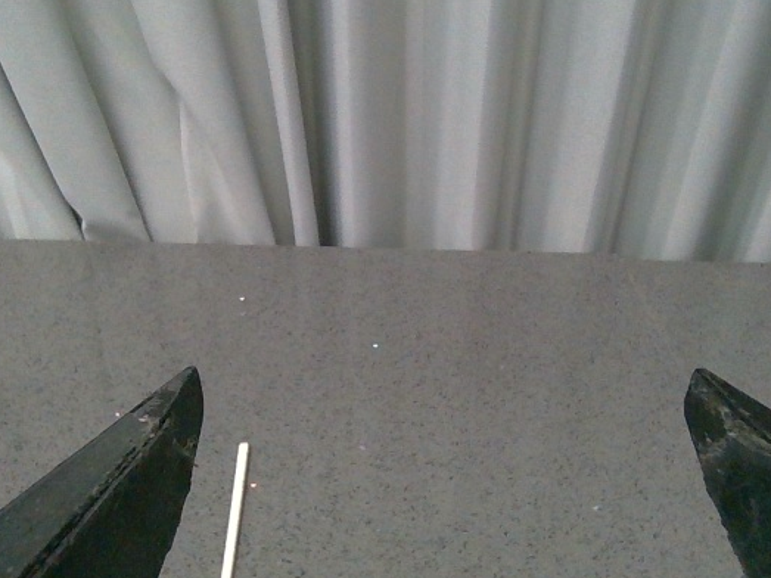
**Question:** I want to touch the stick. How should I move, in my own frame? Give it in cm. Roughly is fine. Return JSON. Use signs: + is right and down and forward.
**Answer:** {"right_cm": -12, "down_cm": 28, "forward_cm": 23}

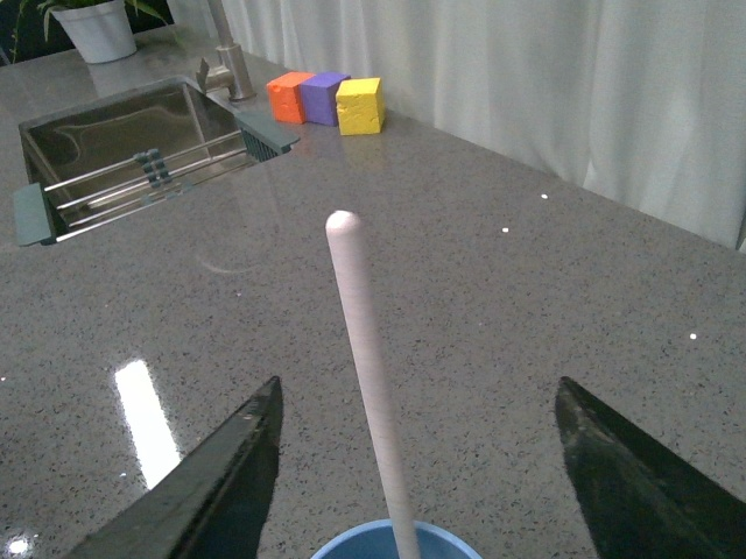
**Question:** I want to touch the stick. How should I move, in my own frame? Give it in cm. Roughly is fine. Return JSON. Positive means right and down and forward.
**Answer:** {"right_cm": -1, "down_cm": -3, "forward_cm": 1}

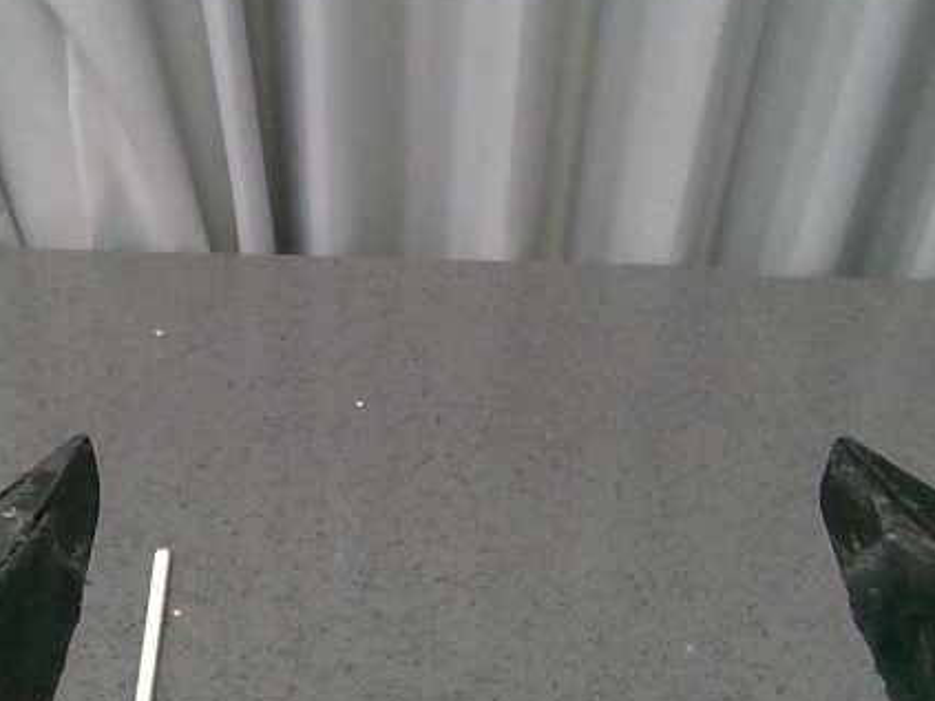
**Question:** I want to touch the stick. How should I move, in my own frame? Give it in cm. Roughly is fine. Return JSON. Use signs: + is right and down and forward.
**Answer:** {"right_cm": -12, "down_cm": 28, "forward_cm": 23}

